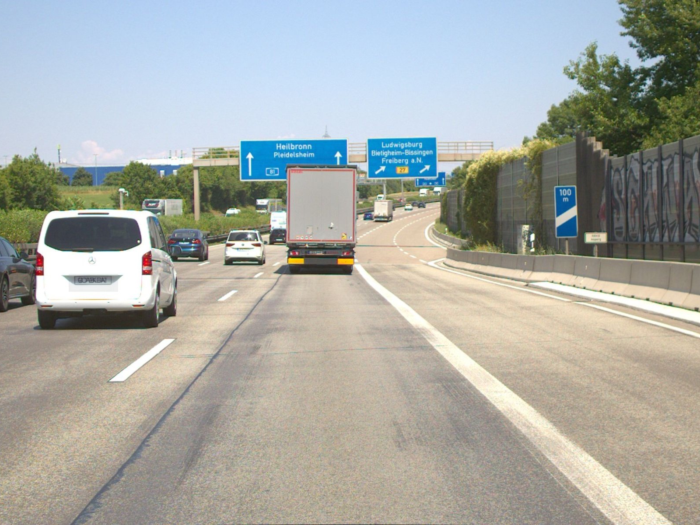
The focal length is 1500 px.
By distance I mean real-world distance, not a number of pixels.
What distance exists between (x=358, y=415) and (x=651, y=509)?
435 centimetres

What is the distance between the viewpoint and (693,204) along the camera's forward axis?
32.6 metres

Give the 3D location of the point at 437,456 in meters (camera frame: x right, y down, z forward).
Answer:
(0.60, 1.32, 10.29)

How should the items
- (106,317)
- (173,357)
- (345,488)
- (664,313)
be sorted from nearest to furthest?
1. (345,488)
2. (173,357)
3. (106,317)
4. (664,313)

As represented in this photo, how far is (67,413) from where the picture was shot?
12.7 metres

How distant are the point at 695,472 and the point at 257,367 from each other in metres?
7.86

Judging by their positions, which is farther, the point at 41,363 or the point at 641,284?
the point at 641,284

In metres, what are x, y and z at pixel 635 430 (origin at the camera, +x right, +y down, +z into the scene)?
(2.22, 1.30, 11.68)

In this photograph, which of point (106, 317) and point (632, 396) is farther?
point (106, 317)

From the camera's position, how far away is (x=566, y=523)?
25.9 ft

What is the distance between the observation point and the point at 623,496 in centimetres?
882

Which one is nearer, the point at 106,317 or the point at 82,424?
the point at 82,424

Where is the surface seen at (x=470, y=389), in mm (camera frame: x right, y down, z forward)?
(1183, 1232, 14709)

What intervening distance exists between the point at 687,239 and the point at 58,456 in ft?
81.7

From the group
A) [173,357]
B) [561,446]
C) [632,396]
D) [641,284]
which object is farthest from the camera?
[641,284]

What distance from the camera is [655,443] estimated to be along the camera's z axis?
11.0 meters

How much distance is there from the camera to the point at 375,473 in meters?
9.50

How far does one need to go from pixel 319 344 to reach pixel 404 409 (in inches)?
294

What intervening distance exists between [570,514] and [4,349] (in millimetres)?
12598

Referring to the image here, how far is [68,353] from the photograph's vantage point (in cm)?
1891

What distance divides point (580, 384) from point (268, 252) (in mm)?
52729

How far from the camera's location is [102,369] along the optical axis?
664 inches

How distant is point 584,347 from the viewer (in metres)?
19.8
